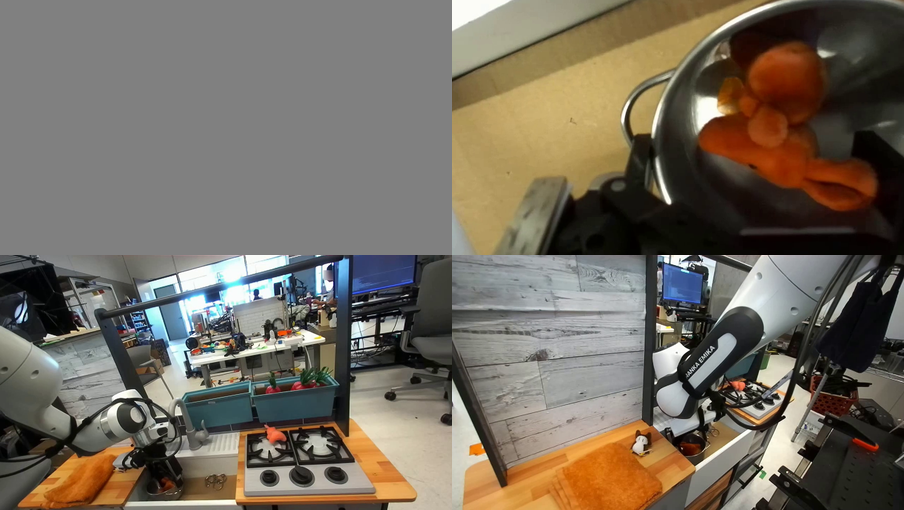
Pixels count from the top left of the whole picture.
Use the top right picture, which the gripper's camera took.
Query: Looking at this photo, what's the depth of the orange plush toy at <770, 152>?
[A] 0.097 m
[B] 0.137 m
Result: B
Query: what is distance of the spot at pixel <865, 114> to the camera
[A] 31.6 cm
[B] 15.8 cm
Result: B
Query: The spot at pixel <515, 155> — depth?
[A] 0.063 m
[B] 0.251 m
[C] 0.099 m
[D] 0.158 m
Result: B
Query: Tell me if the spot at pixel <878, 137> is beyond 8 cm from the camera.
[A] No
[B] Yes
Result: B
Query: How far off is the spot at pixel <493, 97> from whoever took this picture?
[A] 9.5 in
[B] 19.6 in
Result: A
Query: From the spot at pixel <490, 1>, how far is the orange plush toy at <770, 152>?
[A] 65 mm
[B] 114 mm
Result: B
